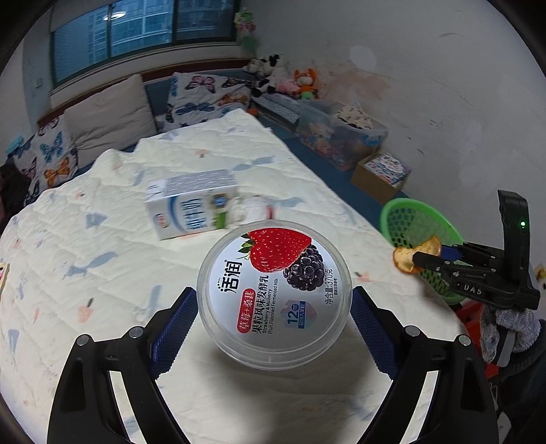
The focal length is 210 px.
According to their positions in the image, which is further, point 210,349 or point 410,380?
point 210,349

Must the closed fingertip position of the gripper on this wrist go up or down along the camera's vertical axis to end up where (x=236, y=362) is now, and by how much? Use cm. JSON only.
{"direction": "down", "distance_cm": 8.4}

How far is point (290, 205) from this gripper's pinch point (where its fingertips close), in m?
0.19

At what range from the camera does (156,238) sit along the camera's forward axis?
0.24m

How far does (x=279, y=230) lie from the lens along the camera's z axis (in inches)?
5.14

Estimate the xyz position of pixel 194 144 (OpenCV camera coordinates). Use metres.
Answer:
(-0.163, -0.184, 0.395)

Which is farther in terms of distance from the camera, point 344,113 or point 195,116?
point 195,116

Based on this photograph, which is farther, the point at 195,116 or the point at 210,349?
the point at 195,116

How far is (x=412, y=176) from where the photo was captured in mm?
867

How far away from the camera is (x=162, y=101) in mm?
1098

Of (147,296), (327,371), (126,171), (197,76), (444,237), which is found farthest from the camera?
(197,76)

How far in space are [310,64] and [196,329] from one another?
61.49 inches

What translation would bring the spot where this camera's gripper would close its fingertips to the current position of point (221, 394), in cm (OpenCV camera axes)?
(-4.5, 10.9, 1.1)

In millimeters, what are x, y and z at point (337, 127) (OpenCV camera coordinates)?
(297, -477, 839)

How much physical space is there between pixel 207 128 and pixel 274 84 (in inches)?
44.46

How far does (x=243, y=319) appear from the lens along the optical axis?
0.321 feet

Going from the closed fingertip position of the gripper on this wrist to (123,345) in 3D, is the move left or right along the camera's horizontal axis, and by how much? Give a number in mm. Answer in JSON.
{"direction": "left", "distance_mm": 57}

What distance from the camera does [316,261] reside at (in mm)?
119

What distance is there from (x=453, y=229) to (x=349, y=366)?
0.45 meters

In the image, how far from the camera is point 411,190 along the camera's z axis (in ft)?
2.96

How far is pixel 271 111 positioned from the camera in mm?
1256

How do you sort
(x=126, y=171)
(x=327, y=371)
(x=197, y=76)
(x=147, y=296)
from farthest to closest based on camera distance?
(x=197, y=76) → (x=126, y=171) → (x=147, y=296) → (x=327, y=371)

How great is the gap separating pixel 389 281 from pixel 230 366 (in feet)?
0.69

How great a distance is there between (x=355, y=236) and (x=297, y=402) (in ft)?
0.73

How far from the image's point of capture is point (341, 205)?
31.4 centimetres

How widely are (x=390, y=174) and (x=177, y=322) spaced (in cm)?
102.2

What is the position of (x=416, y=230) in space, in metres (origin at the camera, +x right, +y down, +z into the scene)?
(0.380, -0.007, 0.458)
